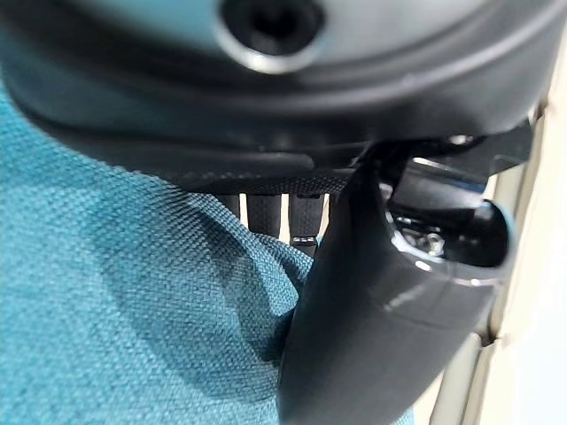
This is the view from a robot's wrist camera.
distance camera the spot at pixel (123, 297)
8.5 cm
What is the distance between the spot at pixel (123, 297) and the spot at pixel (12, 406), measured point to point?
3.5 cm
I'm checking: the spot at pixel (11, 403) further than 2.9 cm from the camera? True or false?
true
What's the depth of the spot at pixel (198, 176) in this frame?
7.6 cm
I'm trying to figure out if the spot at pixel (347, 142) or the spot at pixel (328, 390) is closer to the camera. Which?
the spot at pixel (347, 142)
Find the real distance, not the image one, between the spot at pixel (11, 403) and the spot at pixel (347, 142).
10.5 cm
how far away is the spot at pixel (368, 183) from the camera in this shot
7.0 cm
